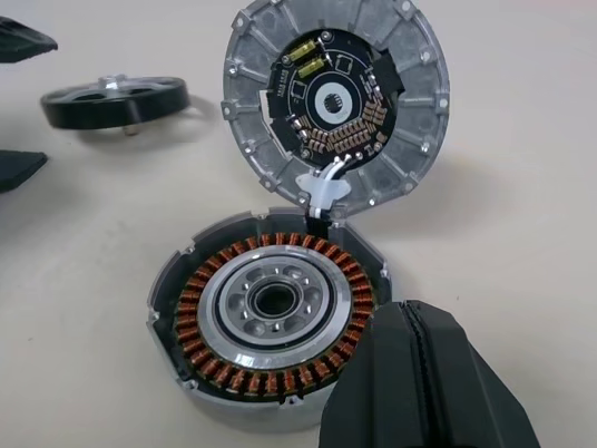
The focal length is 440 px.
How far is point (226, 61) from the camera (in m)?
0.18
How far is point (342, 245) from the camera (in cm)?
19.7
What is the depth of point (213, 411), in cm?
16.0
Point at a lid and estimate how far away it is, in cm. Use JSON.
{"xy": [332, 80], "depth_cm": 17.6}
